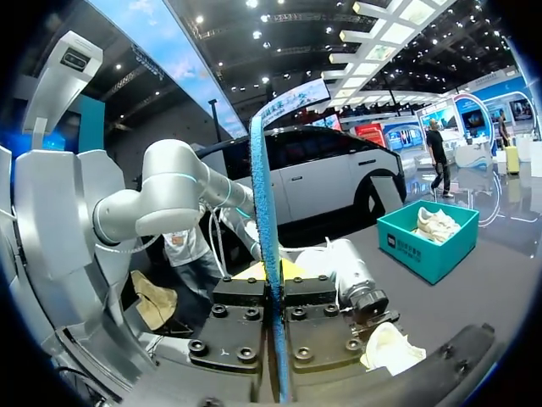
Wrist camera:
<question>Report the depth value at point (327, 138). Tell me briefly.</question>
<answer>8.5 ft, roughly.</answer>
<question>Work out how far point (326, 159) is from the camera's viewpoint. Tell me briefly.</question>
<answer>8.3 ft.</answer>
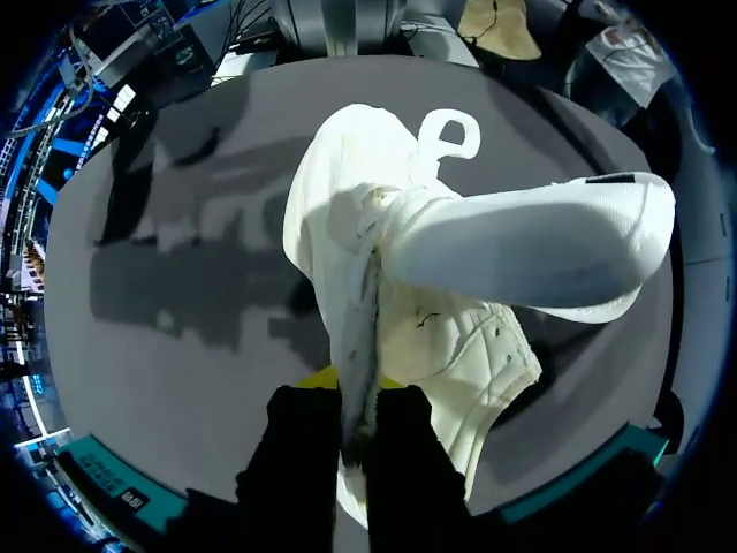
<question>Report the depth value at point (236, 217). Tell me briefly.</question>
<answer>0.7 ft, roughly.</answer>
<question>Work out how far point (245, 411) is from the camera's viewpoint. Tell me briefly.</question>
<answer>0.6 ft.</answer>
